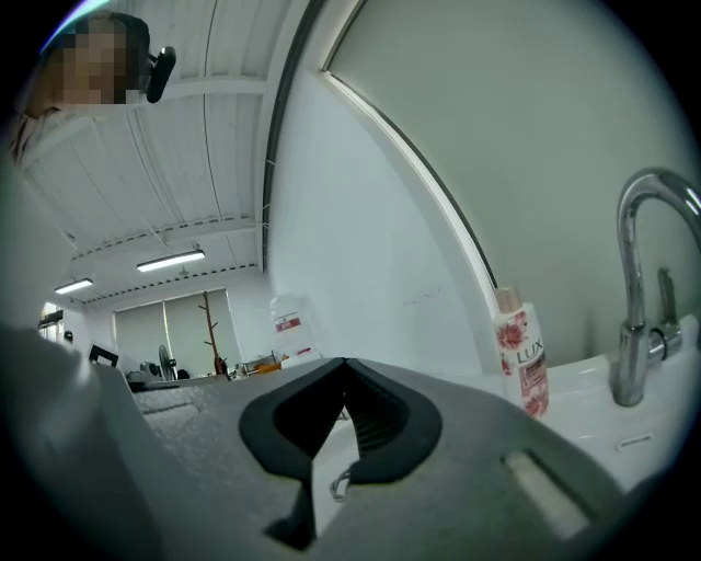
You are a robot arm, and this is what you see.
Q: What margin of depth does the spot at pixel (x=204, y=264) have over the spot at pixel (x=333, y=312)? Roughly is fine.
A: 2.0 metres.
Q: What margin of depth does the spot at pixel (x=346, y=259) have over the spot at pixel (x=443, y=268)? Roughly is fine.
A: 0.3 metres.
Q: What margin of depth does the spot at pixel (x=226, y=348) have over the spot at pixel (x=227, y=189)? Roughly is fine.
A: 1.5 metres.
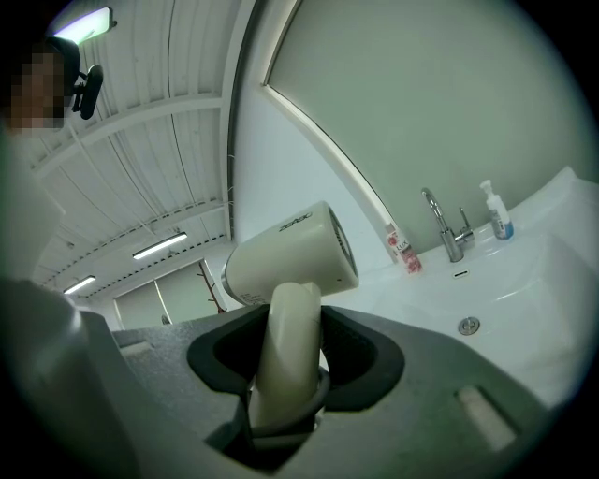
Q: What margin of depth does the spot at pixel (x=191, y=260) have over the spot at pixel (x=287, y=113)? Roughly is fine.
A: 2.8 metres.
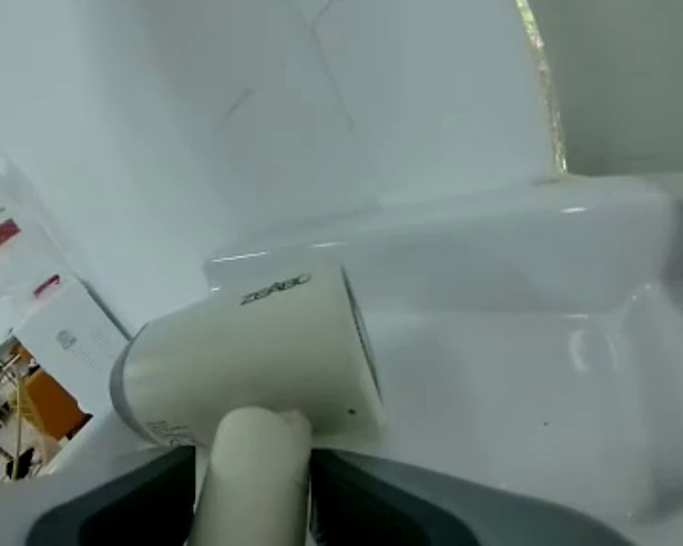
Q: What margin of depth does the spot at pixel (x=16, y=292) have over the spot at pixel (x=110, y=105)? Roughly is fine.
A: 0.3 metres.
